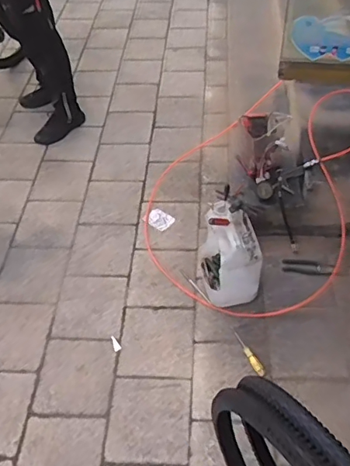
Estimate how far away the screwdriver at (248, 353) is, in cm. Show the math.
Opposite edges: (235, 330), (263, 376)
Actual size parallel to the image plane ≈ 18.1 cm
Size in pixels = √((263 − 235)² + (376 − 330)²) = 54 px
Focal length ≈ 490 px
Depth = focal length × actual size ÷ size in pixels = 490 × 18.1 ÷ 54 = 164.2 cm
